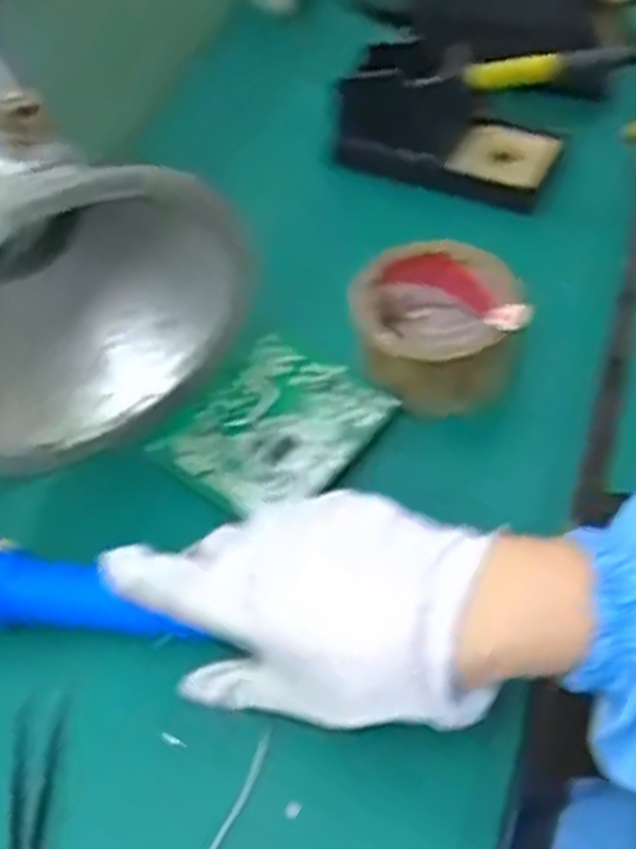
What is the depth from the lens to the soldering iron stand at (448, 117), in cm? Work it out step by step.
Edge pixels: (336, 87), (565, 146)
True size parallel to the image plane ≈ 15.9 cm
Size in pixels = sqrt((565 - 336)^2 + (146 - 87)^2) = 236 px
Focal length ≈ 970 px
Distance = focal length * true size / size in pixels = 970 * 15.9 / 236 = 65.4 cm
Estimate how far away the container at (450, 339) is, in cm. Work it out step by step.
Edge pixels: (351, 318), (530, 318)
True size parallel to the image plane ≈ 9.8 cm
Size in pixels = 530 - 351 = 179 px
Distance = focal length * true size / size in pixels = 970 * 9.8 / 179 = 53.1 cm
